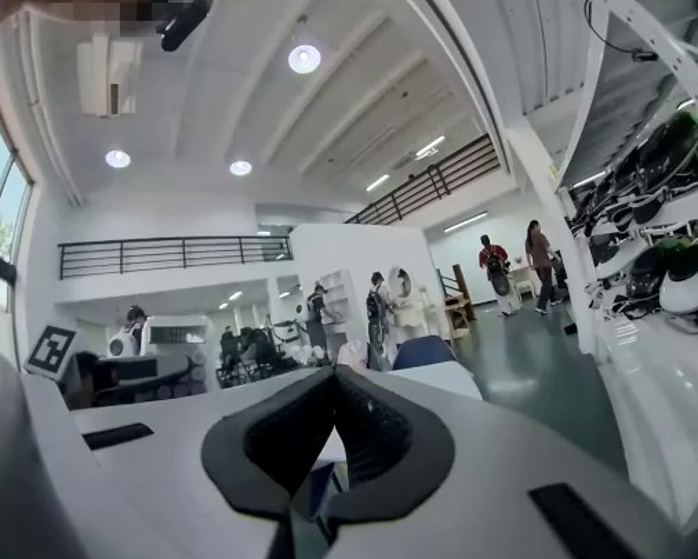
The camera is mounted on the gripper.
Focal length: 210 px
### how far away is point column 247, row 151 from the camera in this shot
526.2cm, roughly.

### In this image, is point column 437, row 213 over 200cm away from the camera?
yes

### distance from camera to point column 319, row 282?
Depth: 502.6cm.

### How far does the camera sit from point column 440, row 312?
Its depth is about 327.0cm.

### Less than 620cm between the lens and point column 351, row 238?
yes

